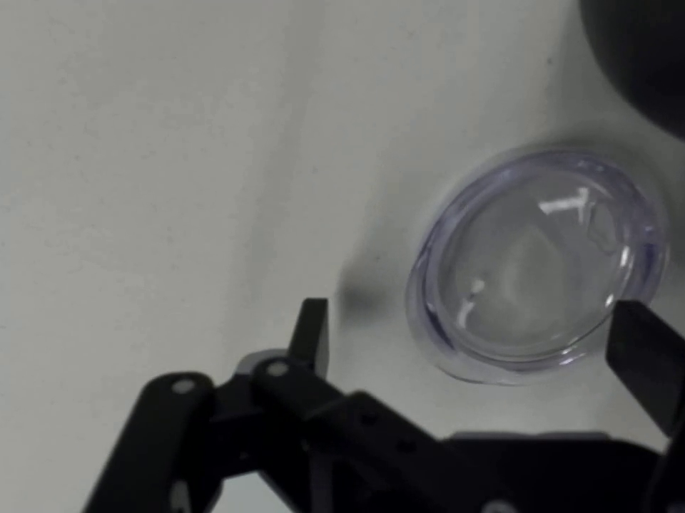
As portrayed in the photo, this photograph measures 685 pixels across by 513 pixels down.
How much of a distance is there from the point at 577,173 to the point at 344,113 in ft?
0.242

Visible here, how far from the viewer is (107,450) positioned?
0.190 m

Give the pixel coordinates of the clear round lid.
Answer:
(536,264)

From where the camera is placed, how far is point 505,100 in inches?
5.76

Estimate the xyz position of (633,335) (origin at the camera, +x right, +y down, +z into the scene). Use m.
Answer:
(0.080, 0.022, 0.141)

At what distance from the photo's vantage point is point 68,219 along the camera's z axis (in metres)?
0.153

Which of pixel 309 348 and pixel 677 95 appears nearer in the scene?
pixel 677 95

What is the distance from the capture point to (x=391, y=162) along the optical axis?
5.99 inches

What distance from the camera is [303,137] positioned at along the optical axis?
0.484 ft

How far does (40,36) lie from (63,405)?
116 millimetres

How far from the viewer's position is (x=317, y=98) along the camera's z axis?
14.3 centimetres

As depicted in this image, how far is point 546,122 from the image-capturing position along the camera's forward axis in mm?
150

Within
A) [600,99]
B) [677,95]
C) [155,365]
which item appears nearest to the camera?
[677,95]

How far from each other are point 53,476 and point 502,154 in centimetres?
19.1

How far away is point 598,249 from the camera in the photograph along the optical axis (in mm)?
169

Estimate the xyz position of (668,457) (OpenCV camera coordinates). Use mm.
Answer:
(50, 31, 78)

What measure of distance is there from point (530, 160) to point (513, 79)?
2.5 cm

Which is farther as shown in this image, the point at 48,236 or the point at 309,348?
the point at 48,236
